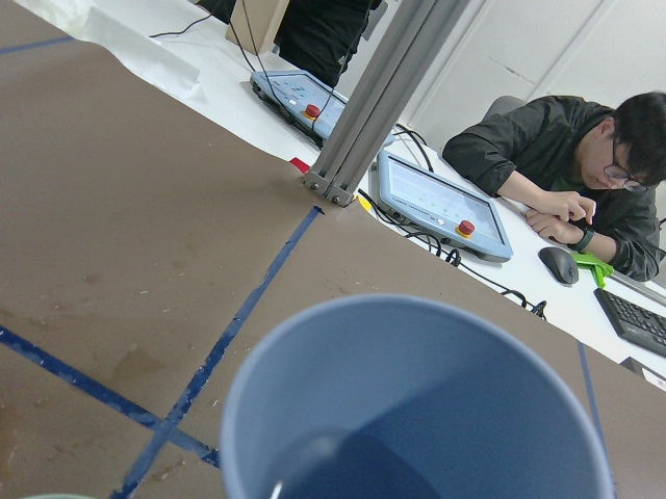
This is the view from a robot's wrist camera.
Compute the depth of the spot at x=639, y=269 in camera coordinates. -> 1.183 meters.
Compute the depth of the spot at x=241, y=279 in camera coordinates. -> 0.451 meters.
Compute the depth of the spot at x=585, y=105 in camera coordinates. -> 1.295 meters.
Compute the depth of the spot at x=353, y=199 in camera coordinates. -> 0.623 meters.
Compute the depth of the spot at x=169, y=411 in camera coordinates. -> 0.327 meters.
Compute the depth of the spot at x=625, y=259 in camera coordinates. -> 1.176 meters.
